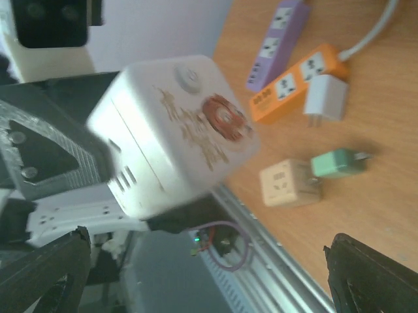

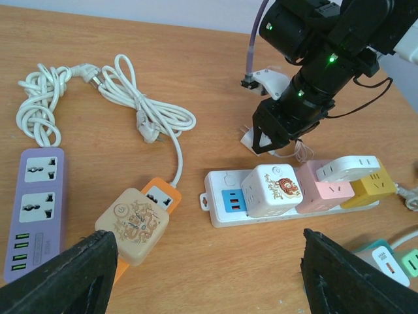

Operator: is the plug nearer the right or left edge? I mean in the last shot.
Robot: Right.
